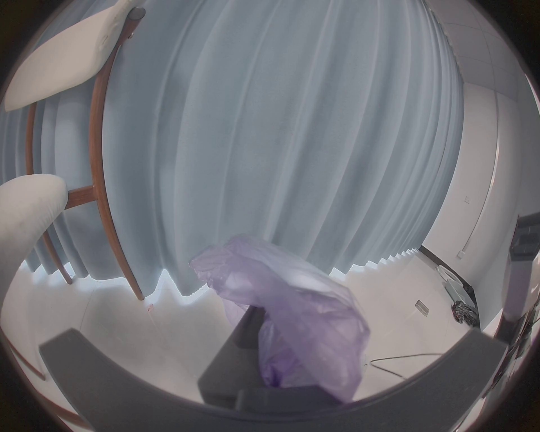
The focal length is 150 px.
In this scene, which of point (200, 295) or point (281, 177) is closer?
point (281, 177)

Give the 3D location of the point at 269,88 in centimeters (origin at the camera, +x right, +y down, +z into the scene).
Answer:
(-0.1, -27.8, 25.3)

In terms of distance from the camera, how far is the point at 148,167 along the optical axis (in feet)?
0.98

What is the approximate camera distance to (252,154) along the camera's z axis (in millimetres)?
319

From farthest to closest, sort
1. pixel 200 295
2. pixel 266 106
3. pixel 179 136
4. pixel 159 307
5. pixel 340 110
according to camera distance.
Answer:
pixel 200 295, pixel 159 307, pixel 340 110, pixel 266 106, pixel 179 136

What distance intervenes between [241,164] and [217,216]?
0.16 metres

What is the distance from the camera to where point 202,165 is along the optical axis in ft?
0.93

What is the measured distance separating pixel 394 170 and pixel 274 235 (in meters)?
0.60

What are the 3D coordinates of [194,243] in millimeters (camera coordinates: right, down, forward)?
(-202, 72, 360)

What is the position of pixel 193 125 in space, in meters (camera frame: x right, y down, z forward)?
(-0.141, -0.167, 0.221)

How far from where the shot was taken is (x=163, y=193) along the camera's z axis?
0.32m

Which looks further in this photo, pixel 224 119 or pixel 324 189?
pixel 324 189

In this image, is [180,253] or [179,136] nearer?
[179,136]

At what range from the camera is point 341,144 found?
0.34m

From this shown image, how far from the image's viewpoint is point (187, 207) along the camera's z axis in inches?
11.69

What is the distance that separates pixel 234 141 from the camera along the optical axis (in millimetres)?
327

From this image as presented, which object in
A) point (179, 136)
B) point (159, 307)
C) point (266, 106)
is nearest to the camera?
point (179, 136)

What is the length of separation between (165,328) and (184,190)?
41.7 centimetres

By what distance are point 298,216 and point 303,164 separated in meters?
0.16

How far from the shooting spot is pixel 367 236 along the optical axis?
2.067 feet

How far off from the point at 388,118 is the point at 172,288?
3.211 ft

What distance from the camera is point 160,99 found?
234 mm

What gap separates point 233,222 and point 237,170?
0.14 meters
